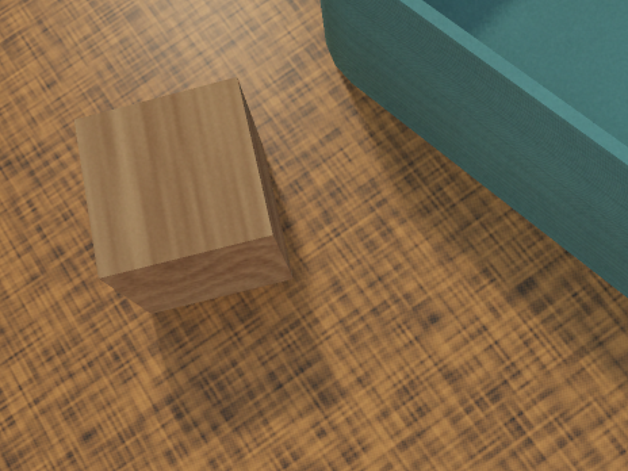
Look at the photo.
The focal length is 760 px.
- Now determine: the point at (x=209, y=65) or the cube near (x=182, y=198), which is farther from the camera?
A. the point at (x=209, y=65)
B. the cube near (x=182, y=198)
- A
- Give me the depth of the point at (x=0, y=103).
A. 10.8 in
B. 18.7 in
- A
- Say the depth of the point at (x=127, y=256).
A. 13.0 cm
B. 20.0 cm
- B
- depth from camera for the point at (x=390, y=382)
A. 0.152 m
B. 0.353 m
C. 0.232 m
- C
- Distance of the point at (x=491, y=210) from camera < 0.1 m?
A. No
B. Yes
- A
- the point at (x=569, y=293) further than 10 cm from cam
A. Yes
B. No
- A
